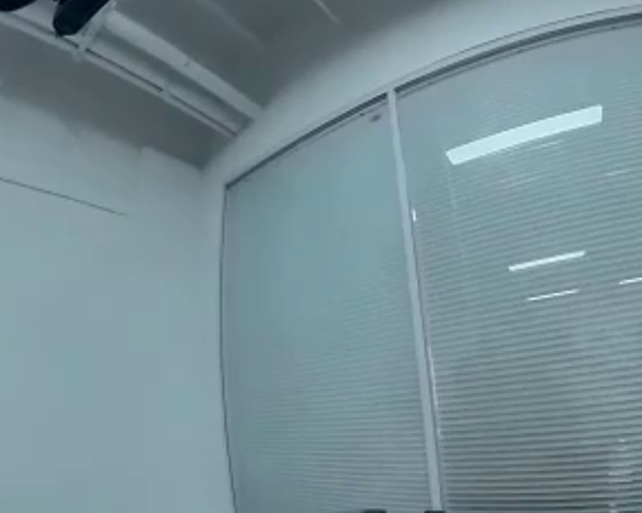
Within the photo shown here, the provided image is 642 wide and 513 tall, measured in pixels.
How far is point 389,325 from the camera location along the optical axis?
117.4 centimetres

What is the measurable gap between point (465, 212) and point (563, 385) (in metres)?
0.67

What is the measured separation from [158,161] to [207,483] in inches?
80.20

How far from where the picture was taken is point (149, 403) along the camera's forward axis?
1.61 metres

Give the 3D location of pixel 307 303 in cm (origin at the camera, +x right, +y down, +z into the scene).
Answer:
(-6.1, 20.0, 148.0)

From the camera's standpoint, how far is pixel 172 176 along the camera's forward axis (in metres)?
2.37

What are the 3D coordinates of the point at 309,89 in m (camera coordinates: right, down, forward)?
(-0.091, -0.968, 1.990)

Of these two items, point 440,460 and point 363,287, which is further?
point 363,287

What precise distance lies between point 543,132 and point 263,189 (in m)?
1.43

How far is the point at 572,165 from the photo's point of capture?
0.92 metres

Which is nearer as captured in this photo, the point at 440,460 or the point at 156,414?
the point at 440,460

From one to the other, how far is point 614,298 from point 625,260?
0.12 metres

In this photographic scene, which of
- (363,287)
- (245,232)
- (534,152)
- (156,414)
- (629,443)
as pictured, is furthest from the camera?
(245,232)

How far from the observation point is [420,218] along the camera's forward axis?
1.23 meters

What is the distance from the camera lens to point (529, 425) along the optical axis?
75.0 cm

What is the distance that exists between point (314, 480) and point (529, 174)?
1435 mm

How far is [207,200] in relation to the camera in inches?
92.95

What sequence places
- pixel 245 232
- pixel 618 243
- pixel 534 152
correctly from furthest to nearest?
pixel 245 232 → pixel 534 152 → pixel 618 243

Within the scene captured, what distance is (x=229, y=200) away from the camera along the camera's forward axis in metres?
2.19

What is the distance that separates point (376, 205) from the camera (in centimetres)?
139.3

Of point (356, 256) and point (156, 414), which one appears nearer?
point (356, 256)

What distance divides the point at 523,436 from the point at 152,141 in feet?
8.93

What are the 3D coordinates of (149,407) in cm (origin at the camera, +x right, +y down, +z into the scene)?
(-92.1, 72.0, 160.2)
